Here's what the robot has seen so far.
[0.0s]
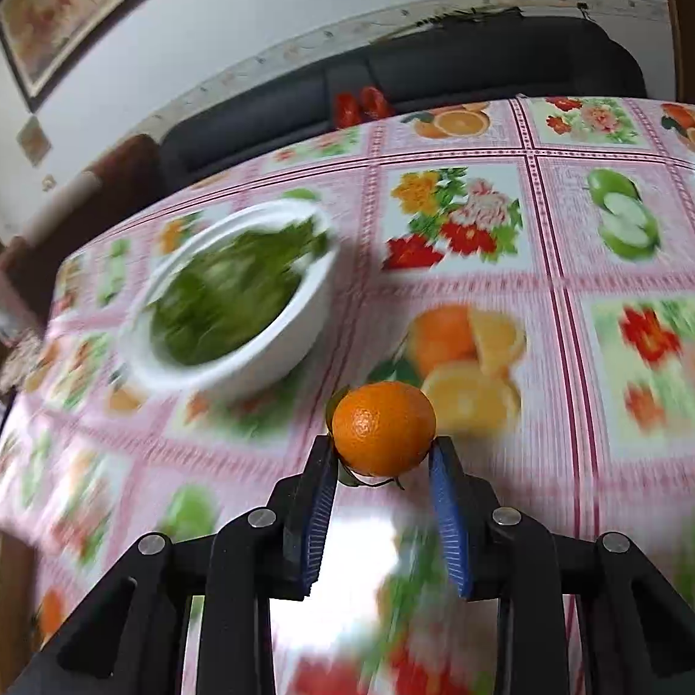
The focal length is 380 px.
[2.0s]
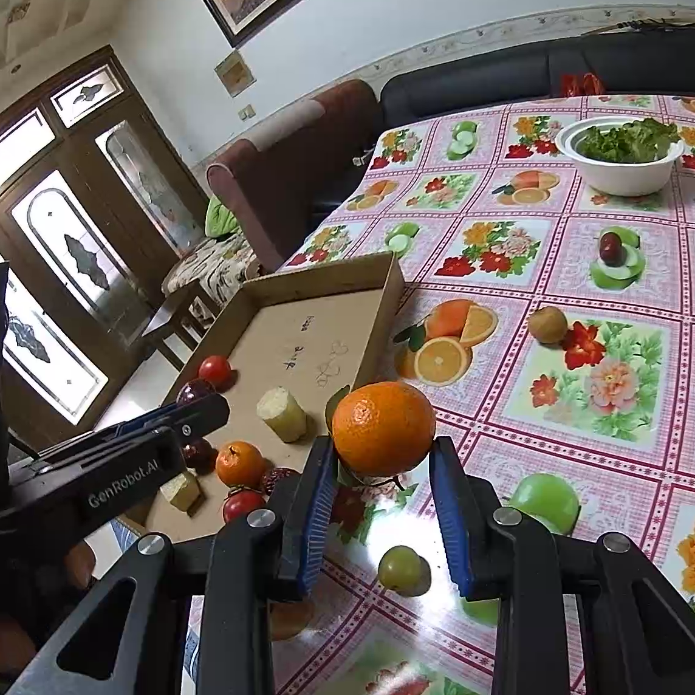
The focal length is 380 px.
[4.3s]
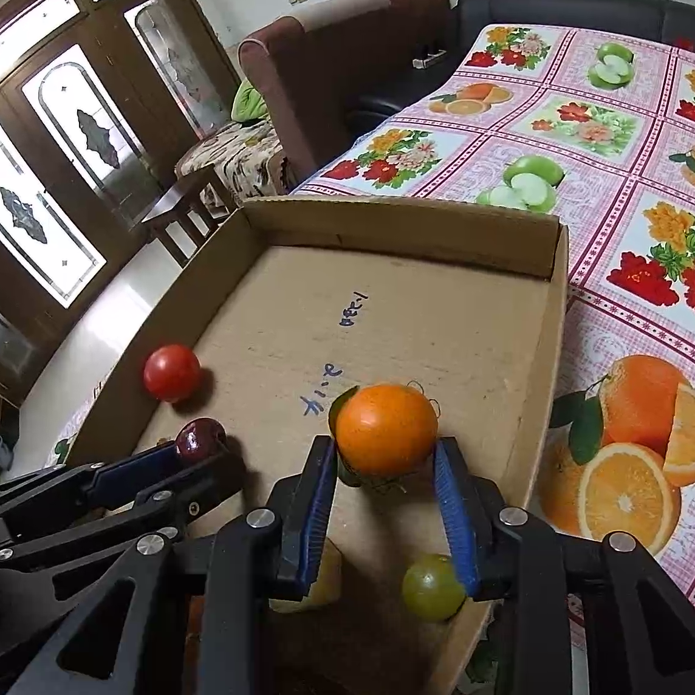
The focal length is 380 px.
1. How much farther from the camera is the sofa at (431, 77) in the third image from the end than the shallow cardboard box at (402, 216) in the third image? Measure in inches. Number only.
29.0
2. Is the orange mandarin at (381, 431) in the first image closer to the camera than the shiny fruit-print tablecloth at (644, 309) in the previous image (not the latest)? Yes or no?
yes
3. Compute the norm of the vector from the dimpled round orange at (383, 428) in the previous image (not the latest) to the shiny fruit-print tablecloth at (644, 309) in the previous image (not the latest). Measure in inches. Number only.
9.0
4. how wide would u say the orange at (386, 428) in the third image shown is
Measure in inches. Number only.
1.3
